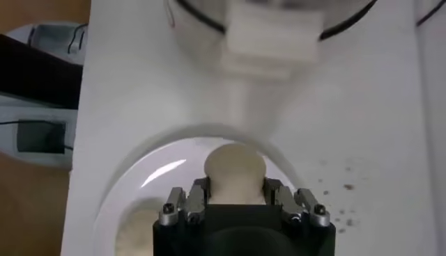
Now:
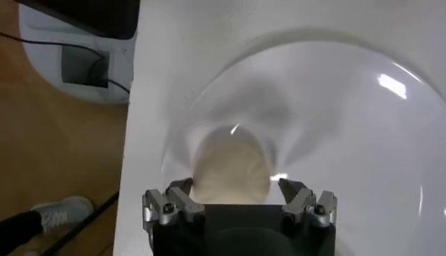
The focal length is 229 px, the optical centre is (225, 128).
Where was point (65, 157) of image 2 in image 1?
[18, 225]
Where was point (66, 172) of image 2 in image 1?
[18, 242]
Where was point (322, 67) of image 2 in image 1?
[202, 152]
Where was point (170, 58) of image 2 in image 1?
[101, 152]
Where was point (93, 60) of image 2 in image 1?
[49, 129]
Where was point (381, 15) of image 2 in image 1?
[241, 112]
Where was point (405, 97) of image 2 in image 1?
hidden
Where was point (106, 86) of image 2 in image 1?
[62, 152]
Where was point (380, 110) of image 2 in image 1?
hidden
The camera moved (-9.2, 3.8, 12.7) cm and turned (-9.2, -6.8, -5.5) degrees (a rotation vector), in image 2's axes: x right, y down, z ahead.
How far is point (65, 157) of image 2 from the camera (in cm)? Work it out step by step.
Same point in image 1: (18, 225)
Lens distortion: small
With the camera's turn undone = (18, 225) rotated by (9.2, 6.8, 5.5) degrees = (65, 161)
Disparity in y = 161 - 157 = 4 px, too small to triangulate
Depth ≈ 102.5 cm
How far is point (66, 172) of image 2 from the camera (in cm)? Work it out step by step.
Same point in image 1: (18, 242)
Lens distortion: small
With the camera's turn undone = (18, 242) rotated by (9.2, 6.8, 5.5) degrees = (65, 175)
Disparity in y = 175 - 172 = 3 px, too small to triangulate
Depth ≈ 102.8 cm
